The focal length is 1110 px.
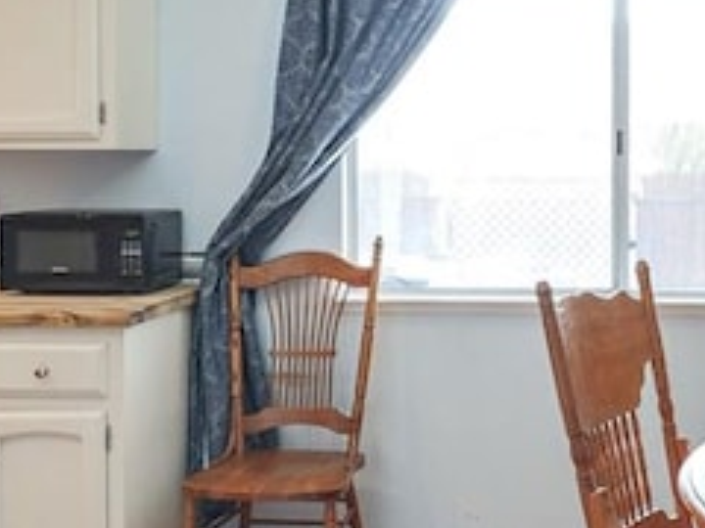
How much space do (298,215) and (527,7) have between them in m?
0.95

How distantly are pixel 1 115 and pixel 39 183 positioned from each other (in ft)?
1.13

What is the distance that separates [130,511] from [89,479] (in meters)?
0.15

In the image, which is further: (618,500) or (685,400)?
(685,400)

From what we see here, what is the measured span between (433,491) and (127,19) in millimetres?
1666

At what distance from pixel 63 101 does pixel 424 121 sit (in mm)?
1060

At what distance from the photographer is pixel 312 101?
3.26m

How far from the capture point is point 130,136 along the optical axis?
326 centimetres

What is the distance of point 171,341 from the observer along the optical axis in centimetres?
319

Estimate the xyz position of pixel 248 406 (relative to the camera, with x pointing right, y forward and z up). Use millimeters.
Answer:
(-302, 3307, -418)

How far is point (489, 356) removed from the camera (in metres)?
3.34

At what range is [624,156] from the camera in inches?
130

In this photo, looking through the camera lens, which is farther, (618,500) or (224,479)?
(224,479)

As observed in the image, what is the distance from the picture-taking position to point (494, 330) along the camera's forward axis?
334cm

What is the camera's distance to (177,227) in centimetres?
337

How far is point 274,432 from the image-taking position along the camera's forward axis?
11.0ft

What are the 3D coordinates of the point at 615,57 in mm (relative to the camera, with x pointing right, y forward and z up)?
(797, 3283, 627)

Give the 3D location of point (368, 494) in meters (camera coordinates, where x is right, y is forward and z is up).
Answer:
(0.05, 3.40, -0.70)

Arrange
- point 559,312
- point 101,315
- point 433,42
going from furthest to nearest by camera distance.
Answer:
1. point 433,42
2. point 101,315
3. point 559,312

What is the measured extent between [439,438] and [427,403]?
0.11 meters

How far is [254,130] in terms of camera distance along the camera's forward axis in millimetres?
3408

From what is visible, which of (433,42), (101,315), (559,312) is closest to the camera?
(559,312)

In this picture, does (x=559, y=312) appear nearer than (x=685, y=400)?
Yes
